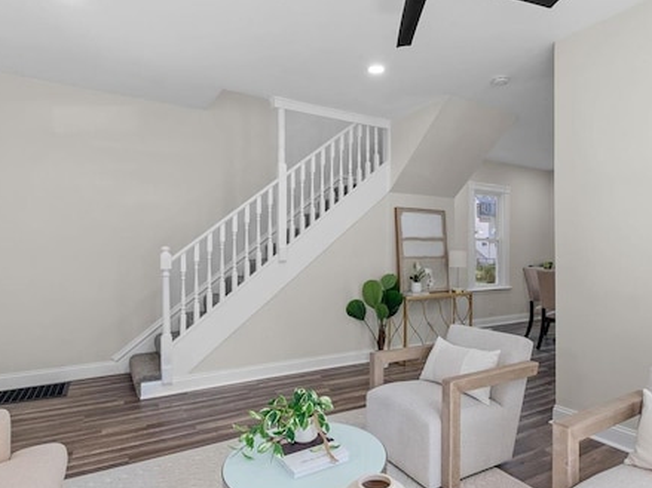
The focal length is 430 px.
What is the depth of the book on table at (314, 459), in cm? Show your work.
Opposite edges: (283, 466), (343, 446)
Actual span ≈ 24.7 cm
Apparent span = √((343 - 283)² + (466 - 446)²) = 63 px
Distance = focal length · actual span / apparent span = 430 · 24.7 / 63 = 168.6 cm
